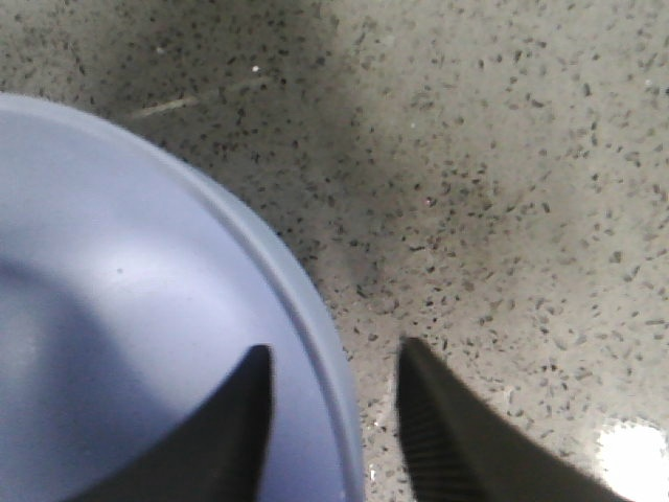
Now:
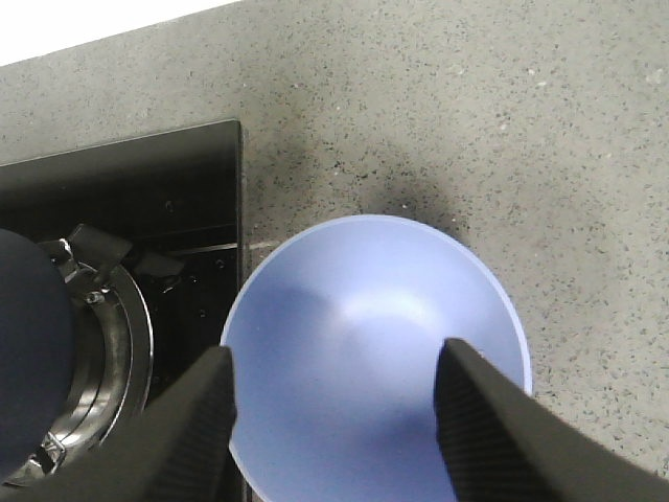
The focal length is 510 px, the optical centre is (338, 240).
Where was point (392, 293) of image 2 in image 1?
[147, 237]
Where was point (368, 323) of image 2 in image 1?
[117, 296]
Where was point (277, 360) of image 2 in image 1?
out of view
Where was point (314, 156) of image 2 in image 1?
out of view
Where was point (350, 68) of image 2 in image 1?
out of view
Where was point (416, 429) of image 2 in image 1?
hidden
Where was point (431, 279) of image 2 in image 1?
[192, 214]
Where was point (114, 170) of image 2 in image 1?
out of view
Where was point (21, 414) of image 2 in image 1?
out of view
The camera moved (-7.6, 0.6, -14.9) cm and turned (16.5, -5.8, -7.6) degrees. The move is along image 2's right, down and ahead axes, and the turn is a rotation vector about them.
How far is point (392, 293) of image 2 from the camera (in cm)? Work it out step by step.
Match in image 1: (147, 237)
Lens distortion: small
Without the rotation = (147, 237) rotated by (-16.5, 5.8, 7.6) degrees = (191, 363)
Parallax in x = 191 - 392 = -201 px
Pixels from centre = 191 - 338 = -147 px
Depth = (focal length · move right - pixels from centre · move ahead) / parallax = (510 · (-7.6) - (-147) · (-14.9)) / (-201) = (-3876 - 2190.3) / (-201) = -6066.3 / (-201) = 30.2 cm
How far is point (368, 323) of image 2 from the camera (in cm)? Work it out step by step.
Match in image 1: (117, 296)
Lens distortion: small
Without the rotation = (117, 296) rotated by (-16.5, 5.8, 7.6) degrees = (148, 420)
Parallax in x = 148 - 368 = -220 px
Pixels from centre = 148 - 338 = -190 px
Depth = (focal length · move right - pixels from centre · move ahead) / parallax = (510 · (-7.6) - (-190) · (-14.9)) / (-220) = (-3876 - 2831) / (-220) = -6707 / (-220) = 30.5 cm
